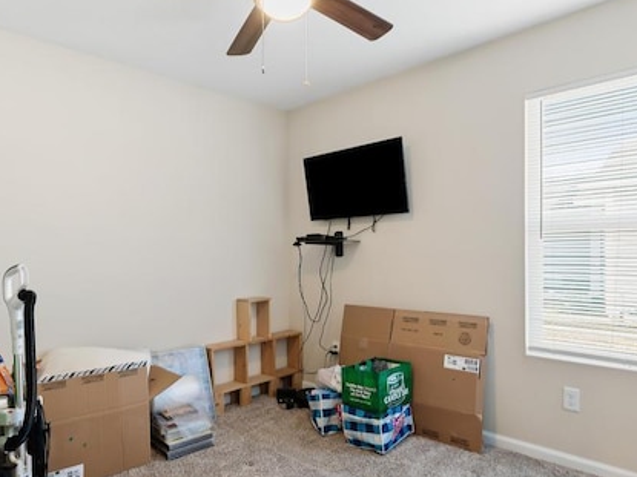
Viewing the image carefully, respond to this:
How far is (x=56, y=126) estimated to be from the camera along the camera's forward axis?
2592 millimetres

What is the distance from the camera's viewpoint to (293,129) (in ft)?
13.3

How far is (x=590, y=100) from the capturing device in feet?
8.59

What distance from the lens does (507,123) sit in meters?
2.85

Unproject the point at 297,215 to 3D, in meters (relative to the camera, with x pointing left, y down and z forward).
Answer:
(0.21, -0.20, 3.99)

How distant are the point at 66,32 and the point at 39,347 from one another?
1861 mm

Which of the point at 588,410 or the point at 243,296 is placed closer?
the point at 588,410

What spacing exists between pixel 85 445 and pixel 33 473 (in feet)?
1.37

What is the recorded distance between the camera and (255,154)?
380cm

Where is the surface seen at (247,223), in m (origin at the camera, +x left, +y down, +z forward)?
(0.62, -0.12, 3.71)

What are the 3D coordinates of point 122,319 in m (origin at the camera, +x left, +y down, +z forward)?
(1.35, 0.56, 2.84)

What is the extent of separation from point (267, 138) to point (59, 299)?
2.19 m

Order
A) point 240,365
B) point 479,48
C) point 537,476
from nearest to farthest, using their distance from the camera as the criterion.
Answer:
point 537,476 → point 479,48 → point 240,365

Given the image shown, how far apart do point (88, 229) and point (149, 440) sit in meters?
1.37

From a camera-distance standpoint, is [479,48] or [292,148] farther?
[292,148]

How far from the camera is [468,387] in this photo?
9.11ft

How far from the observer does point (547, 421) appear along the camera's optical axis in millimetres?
2626

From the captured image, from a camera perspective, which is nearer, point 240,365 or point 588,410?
point 588,410

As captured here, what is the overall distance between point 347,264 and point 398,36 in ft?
5.51

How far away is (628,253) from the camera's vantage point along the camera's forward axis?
8.13 ft

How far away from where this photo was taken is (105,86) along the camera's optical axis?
111 inches

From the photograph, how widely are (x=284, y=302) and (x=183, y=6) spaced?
98.9 inches

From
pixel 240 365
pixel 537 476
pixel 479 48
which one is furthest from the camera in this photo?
pixel 240 365
